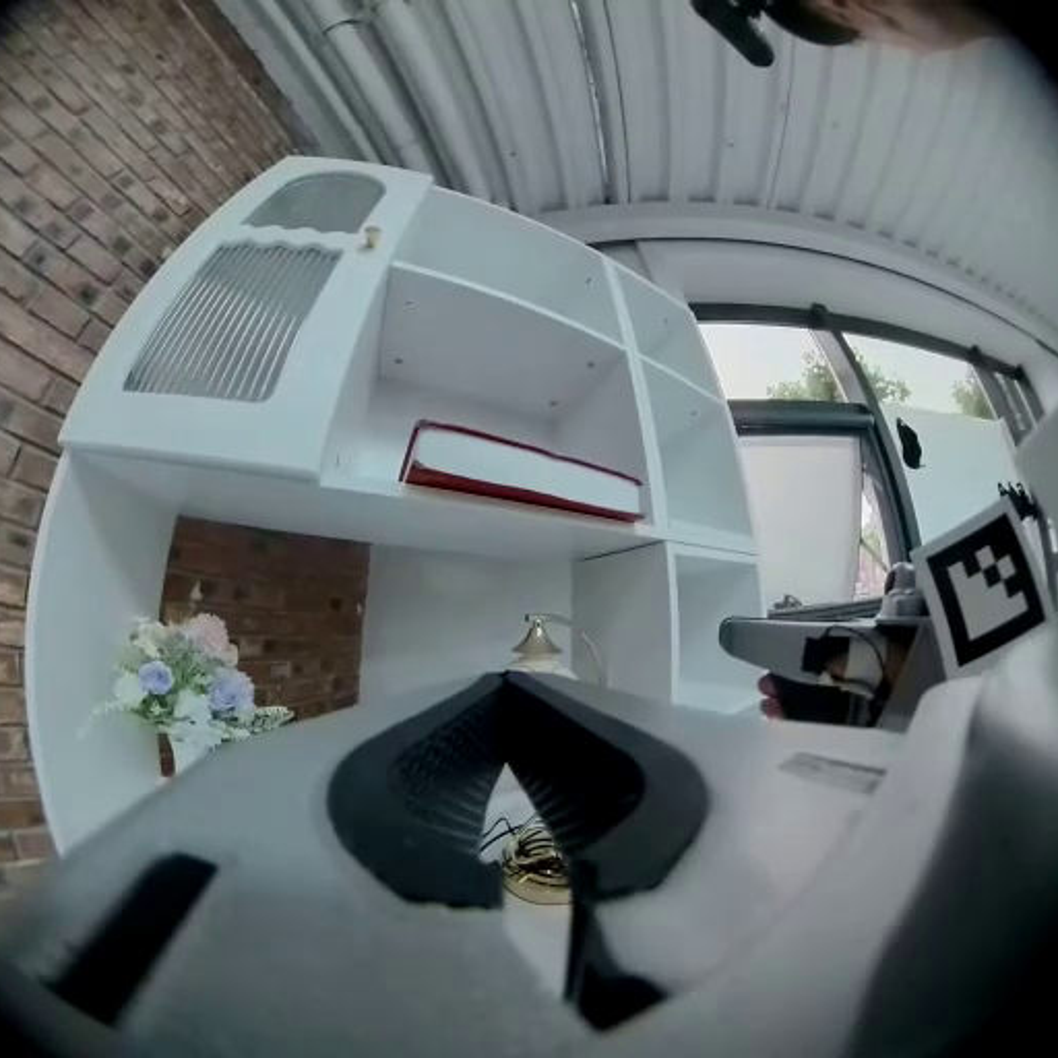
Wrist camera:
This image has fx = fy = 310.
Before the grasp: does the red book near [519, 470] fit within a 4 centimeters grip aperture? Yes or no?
no
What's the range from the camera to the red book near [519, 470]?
approx. 11.7 inches
